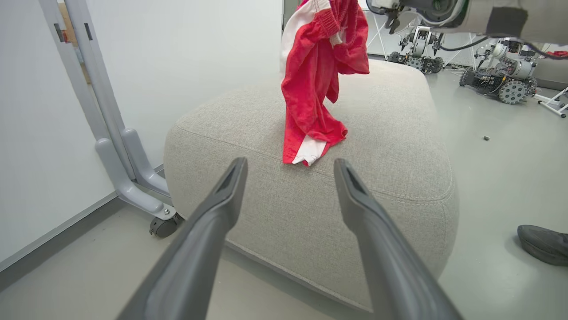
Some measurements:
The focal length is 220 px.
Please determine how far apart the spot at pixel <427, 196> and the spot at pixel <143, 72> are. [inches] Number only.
29
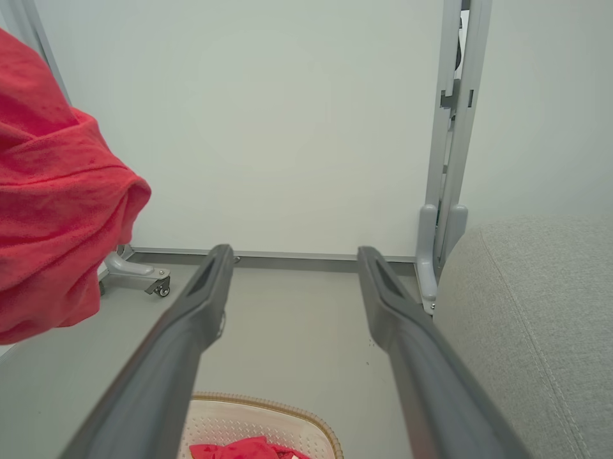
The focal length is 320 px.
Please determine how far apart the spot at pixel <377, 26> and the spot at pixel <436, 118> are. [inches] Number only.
9
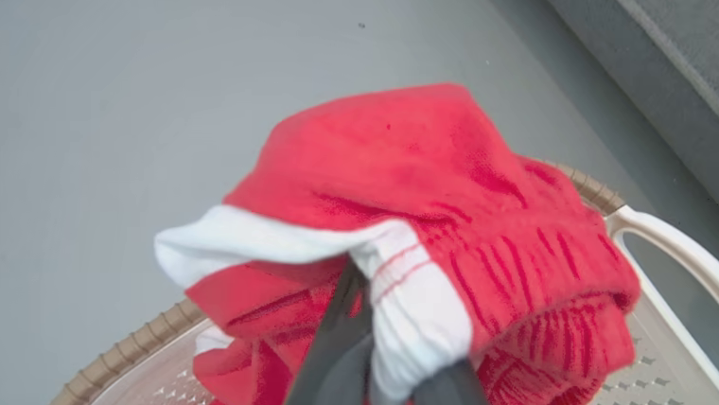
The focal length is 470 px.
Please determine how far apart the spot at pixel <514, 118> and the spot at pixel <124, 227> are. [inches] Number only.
14
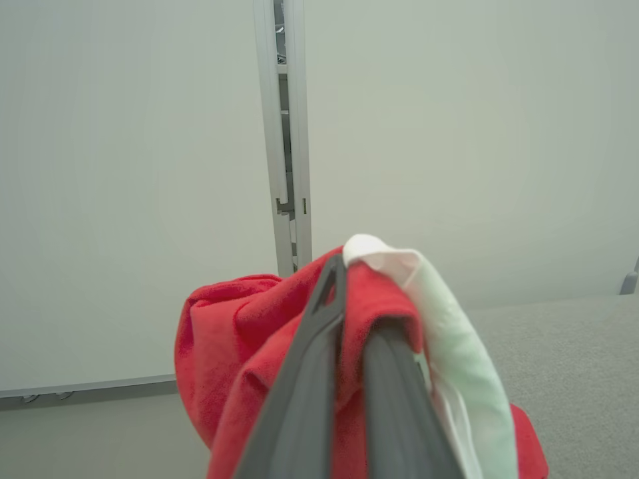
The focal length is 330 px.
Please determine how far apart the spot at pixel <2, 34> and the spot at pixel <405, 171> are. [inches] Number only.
30
